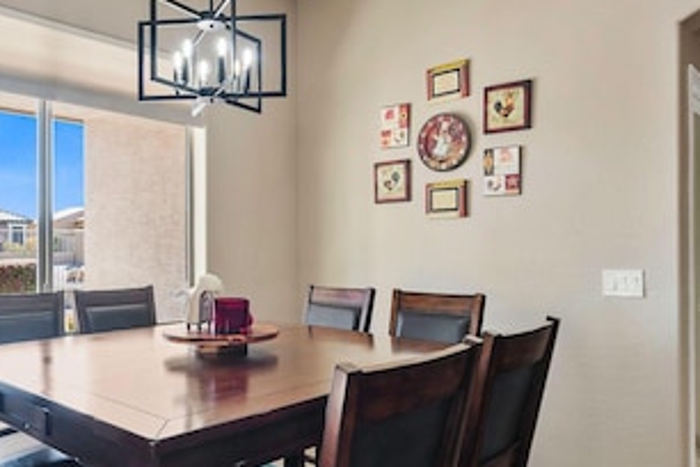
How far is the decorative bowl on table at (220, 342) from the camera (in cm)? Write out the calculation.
Endpoints: (163, 335), (279, 334)
Actual size: about 38.0 cm
Size in the image = sqrt((279 - 163)^2 + (335 - 334)^2) = 116 px
Focal length: about 600 px
Depth = focal length * actual size / size in the image = 600 * 38.0 / 116 = 196.6 cm
